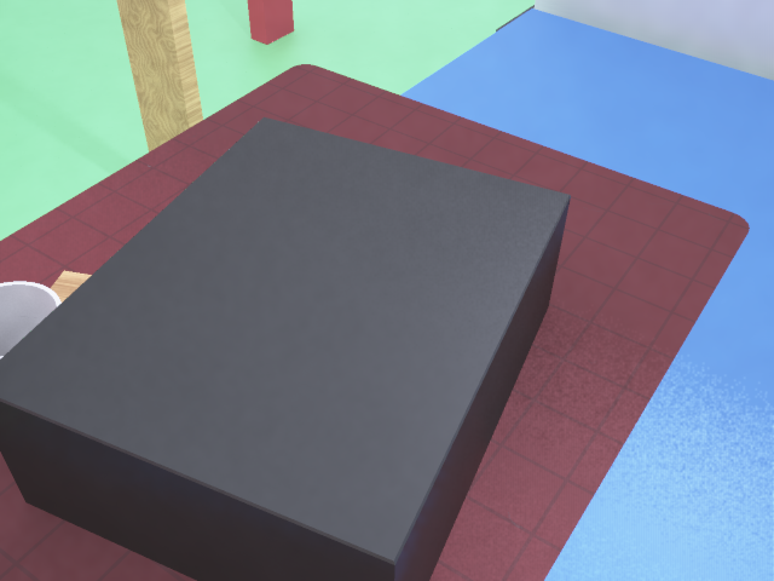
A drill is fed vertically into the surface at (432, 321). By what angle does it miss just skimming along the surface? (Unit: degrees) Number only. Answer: 90
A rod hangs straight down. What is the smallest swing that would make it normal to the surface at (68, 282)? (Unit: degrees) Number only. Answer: 0
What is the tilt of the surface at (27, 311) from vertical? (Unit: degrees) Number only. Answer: 4
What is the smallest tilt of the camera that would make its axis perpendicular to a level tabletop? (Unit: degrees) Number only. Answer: 48
